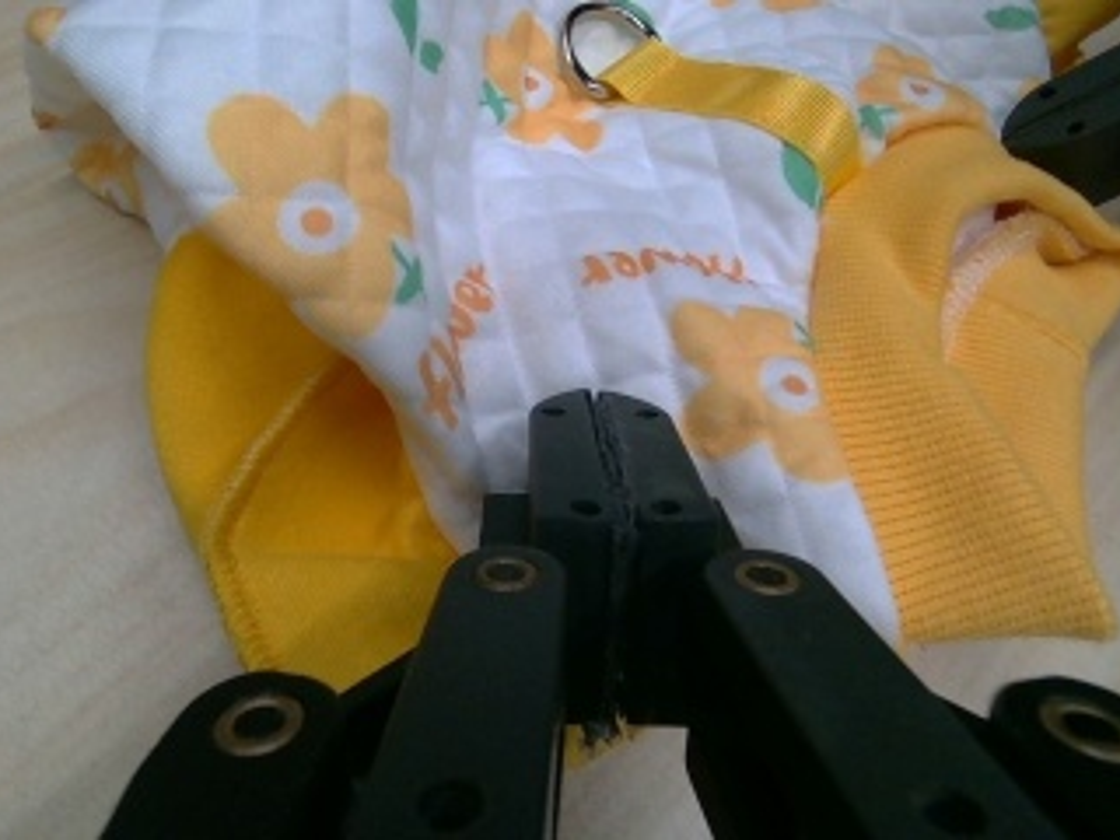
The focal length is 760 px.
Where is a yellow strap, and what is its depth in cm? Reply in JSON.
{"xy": [768, 96], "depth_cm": 12.6}
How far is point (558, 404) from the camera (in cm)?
9.4
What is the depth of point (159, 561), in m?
0.10
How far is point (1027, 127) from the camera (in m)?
0.15
